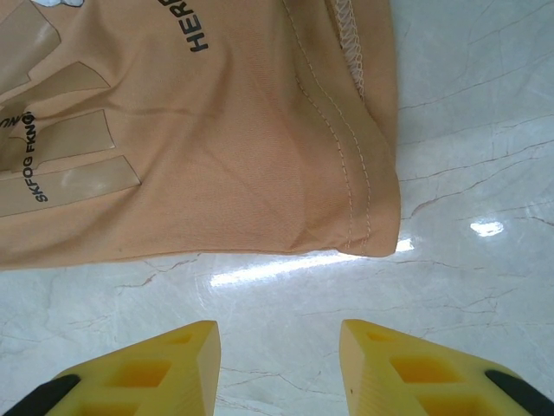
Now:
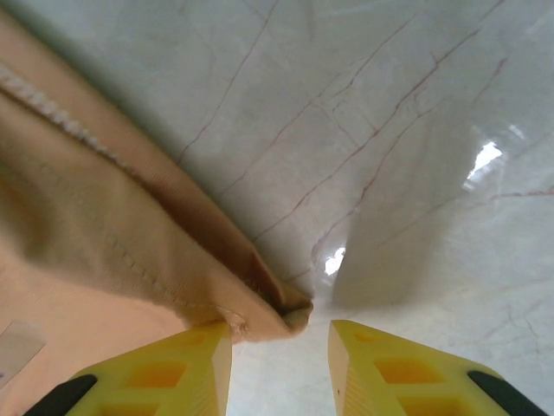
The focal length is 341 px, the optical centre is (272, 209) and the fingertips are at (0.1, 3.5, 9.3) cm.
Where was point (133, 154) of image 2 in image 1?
[375, 89]
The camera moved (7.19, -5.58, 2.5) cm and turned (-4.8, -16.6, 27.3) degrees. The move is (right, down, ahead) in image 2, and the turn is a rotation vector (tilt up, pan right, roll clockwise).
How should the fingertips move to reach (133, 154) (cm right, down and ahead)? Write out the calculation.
Match in image 1: (375, 89)
Lens distortion: small
Without the rotation = (375, 89) rotated by (4.8, 16.6, -27.3) degrees = (410, -25)
Shift in x = 410 - 133 = 277 px
Pixels from centre = 410 - 272 = 138 px
Depth = (focal length * move right - pixels from centre * move ahead) / shift = (341 * 7.19 - 138 * 2.5) / 277 = (2451.79 - 345) / 277 = 2106.79 / 277 = 7.6 cm
Right of the camera = (x - centre x) * depth / focal length = (133 - 272) * 7.6 / 341 = -3.1 cm
Down from the camera = (y - centre y) * depth / focal length = (154 - 209) * 7.6 / 341 = -1.2 cm
Offset = (right, down, depth) - fingertips = (-3.1, -1.2, 7.6) - (0.1, 3.5, 9.3) = (-3.2, -4.7, -1.7) cm
If I closed now, would that point be between the fingertips? no
